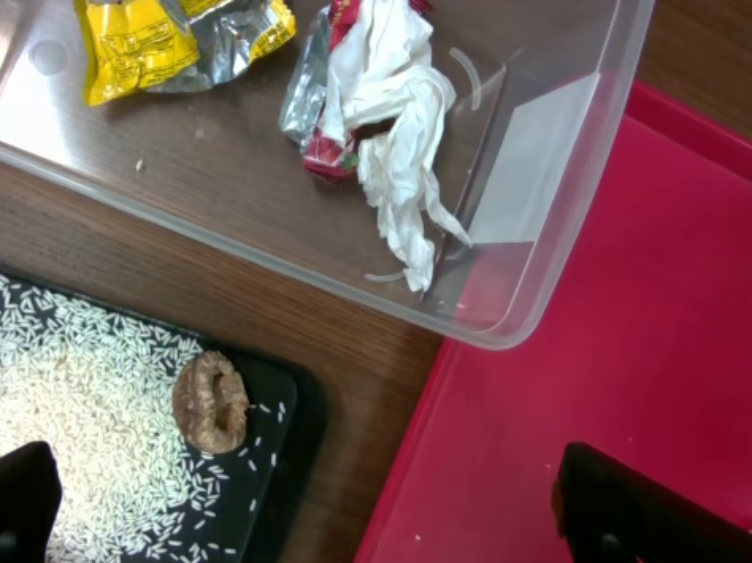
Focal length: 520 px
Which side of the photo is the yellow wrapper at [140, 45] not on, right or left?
Right.
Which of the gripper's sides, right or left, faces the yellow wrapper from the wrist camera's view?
Left.
